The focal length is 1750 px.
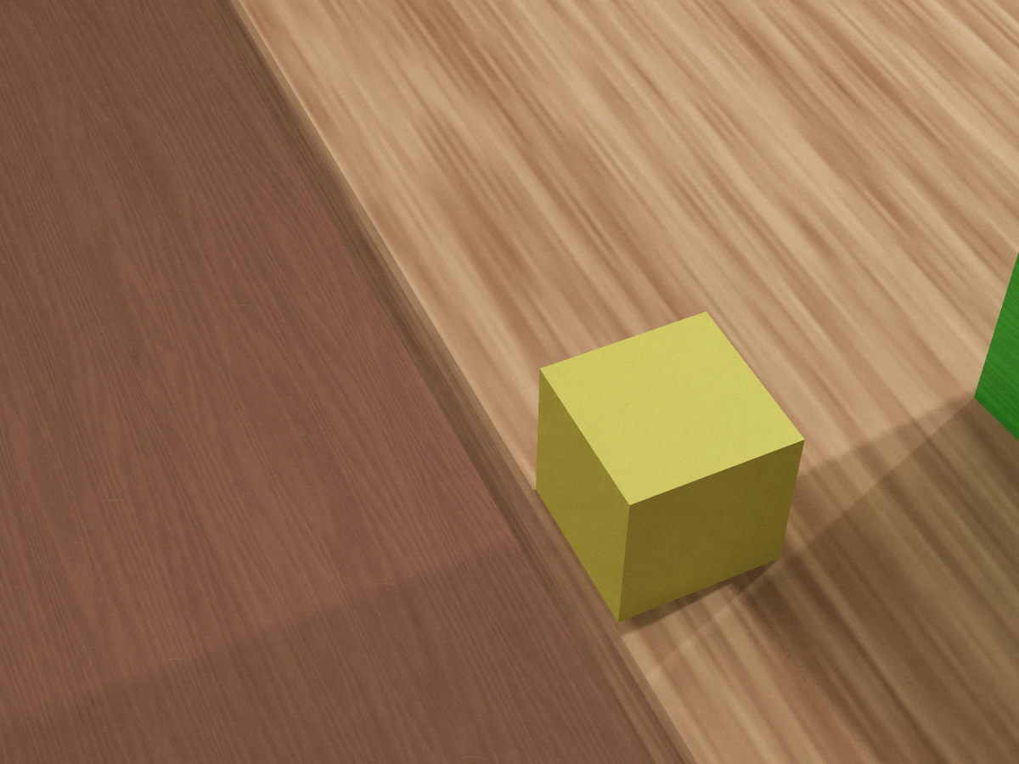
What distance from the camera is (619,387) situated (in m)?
0.433

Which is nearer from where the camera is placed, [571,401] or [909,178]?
[571,401]

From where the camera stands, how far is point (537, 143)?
1.868ft

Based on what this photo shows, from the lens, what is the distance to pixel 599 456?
418 mm

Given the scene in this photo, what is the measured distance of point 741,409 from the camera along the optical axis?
16.86 inches

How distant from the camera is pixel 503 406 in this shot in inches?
19.38

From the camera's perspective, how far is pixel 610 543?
0.429 m

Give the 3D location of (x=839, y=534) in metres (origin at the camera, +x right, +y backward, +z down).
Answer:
(0.087, -0.463, 0.040)

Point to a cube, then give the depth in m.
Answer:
(665, 463), 0.416 m

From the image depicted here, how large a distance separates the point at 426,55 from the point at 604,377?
0.205 meters

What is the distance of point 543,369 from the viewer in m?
0.437

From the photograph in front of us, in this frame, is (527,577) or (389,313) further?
(527,577)

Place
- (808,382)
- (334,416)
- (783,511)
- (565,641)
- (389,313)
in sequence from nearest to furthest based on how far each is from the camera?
1. (783,511)
2. (808,382)
3. (389,313)
4. (565,641)
5. (334,416)

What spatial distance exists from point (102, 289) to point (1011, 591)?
143.1cm

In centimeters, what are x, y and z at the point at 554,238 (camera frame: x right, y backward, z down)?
(1.4, -53.9, -4.4)

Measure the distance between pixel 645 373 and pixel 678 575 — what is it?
0.052 meters

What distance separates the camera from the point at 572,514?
0.449 m

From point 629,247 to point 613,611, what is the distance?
0.447 ft
